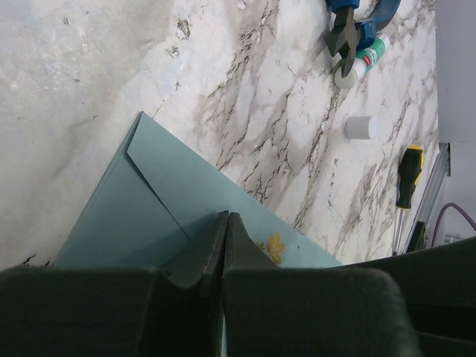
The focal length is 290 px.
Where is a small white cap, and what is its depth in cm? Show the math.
Pixel: (362, 128)
Opposite edges: (345, 127), (377, 127)
Apparent size = 377 - 345 = 32 px
Actual size ≈ 2.7 cm
Distance from the camera = focal length * actual size / apparent size = 290 * 2.7 / 32 = 24.5 cm
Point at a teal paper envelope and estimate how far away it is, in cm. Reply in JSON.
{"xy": [158, 195], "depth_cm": 12.5}
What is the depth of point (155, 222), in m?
0.126
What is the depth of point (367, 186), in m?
0.310
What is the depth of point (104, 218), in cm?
10.9
